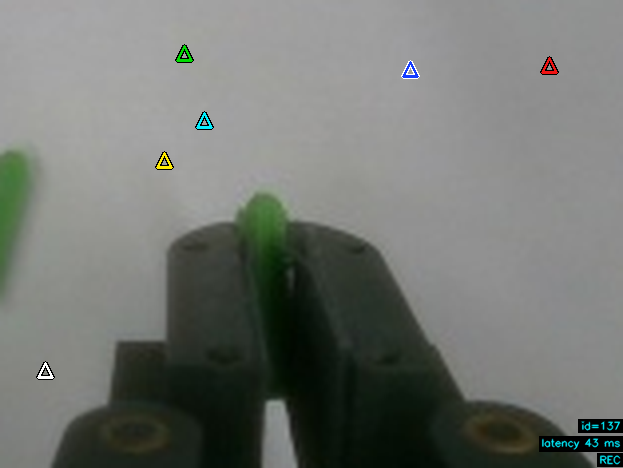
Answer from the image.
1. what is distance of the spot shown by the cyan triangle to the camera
Approx. 143 millimetres
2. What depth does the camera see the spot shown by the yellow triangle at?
Approx. 142 millimetres
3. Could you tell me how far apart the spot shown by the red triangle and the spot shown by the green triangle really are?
Approx. 61 millimetres
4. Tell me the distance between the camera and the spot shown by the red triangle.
Approx. 152 millimetres
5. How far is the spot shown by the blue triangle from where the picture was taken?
Approx. 149 millimetres
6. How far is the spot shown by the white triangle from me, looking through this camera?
Approx. 136 millimetres
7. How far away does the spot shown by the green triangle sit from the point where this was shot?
Approx. 144 millimetres
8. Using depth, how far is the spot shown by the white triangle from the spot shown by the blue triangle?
Approx. 79 millimetres
